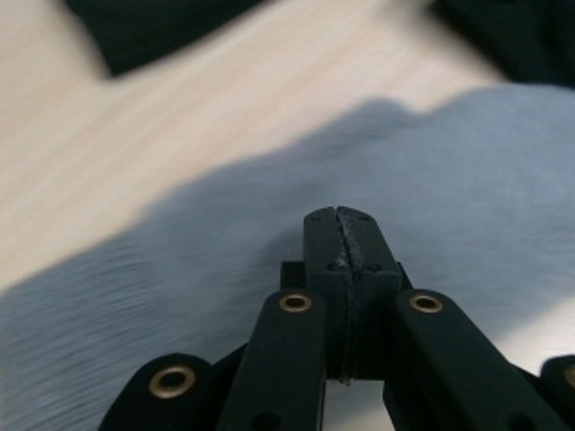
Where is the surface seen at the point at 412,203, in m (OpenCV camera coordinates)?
(0.050, -0.005, 0.153)

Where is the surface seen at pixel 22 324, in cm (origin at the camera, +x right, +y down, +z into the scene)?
(-10.0, 4.1, 15.1)

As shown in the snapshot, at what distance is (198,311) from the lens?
0.478 feet

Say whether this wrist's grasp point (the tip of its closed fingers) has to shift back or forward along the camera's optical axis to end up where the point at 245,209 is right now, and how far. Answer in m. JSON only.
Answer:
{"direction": "forward", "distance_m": 0.046}

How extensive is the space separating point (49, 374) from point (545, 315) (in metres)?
0.18

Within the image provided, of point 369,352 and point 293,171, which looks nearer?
point 369,352

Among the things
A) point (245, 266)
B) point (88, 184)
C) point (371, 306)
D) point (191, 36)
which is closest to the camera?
point (371, 306)

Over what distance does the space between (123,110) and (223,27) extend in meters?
0.07

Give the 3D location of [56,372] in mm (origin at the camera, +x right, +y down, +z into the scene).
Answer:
(-83, 57, 143)

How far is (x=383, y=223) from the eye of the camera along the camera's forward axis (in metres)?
0.15

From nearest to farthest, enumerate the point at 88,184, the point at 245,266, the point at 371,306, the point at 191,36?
the point at 371,306 < the point at 245,266 < the point at 88,184 < the point at 191,36

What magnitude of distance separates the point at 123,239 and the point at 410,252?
114 millimetres

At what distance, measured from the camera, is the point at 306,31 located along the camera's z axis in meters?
0.19

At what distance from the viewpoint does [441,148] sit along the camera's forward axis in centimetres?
16.1

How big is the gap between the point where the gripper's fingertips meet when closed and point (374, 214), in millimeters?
46

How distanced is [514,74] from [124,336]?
0.20 metres

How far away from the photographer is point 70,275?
0.16m

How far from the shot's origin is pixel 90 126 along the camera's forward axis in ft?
0.60

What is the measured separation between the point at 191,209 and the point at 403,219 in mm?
85

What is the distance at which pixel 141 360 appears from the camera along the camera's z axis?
0.464 ft

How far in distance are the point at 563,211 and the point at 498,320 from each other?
52 mm

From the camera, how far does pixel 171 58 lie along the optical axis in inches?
7.56

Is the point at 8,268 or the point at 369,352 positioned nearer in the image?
the point at 369,352

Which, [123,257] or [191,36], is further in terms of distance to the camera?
[191,36]

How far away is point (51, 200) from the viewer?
0.556 ft

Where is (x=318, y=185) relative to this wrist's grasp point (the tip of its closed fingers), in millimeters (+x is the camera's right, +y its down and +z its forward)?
(-1, -20, 47)

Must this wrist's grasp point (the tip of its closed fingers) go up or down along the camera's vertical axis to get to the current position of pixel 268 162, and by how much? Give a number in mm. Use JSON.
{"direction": "up", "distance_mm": 30}
